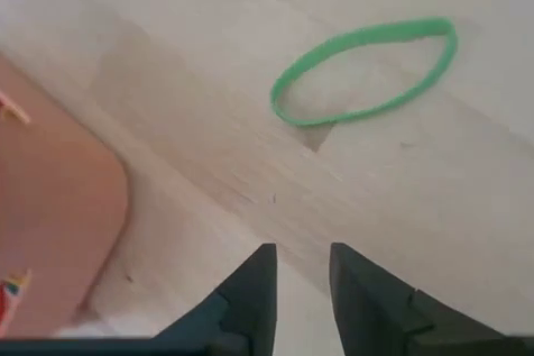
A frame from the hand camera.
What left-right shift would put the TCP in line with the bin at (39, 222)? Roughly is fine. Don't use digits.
ten centimetres to the left
